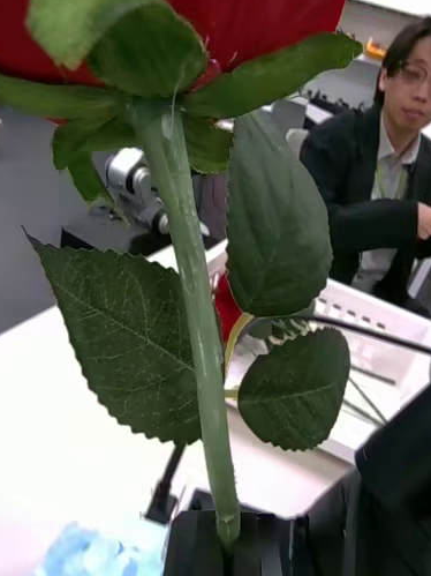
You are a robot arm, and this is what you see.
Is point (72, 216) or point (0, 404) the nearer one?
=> point (0, 404)
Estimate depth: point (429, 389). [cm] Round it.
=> 19
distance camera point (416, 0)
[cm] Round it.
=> 465
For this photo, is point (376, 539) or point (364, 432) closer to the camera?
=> point (376, 539)
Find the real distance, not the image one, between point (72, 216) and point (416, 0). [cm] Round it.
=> 431
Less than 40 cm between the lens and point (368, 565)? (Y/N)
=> Y
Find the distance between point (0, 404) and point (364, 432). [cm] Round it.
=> 44
